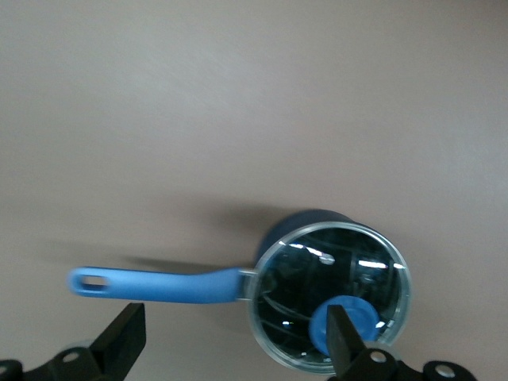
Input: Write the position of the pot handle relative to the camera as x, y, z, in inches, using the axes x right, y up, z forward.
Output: -1.4, -3.5, 11.8
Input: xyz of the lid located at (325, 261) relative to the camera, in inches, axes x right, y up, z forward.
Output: 2.7, -2.6, 12.0
